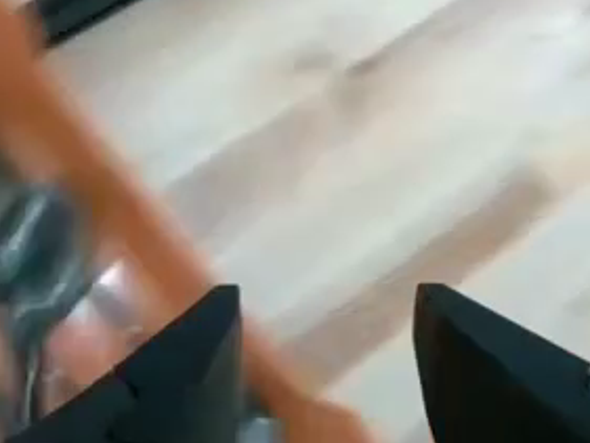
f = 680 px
Point x=586, y=13 and point x=355, y=242: which of them is farther from the lens? Tell me briefly.

point x=586, y=13

how much farther is point x=357, y=148 compared to point x=166, y=418
Tell me briefly.

by 31.3 centimeters

Say the depth of point x=385, y=236. Answer in a sentence.

I'd say 37.0 centimeters.

Point x=584, y=399 or point x=162, y=271: which one is farther away from the camera? Answer in a sentence.

Point x=162, y=271 is the farther one.

If you stretched a string from point x=385, y=236 straight to point x=166, y=418, how long would it be? Tell me briefly.

About 31.3 centimeters apart.

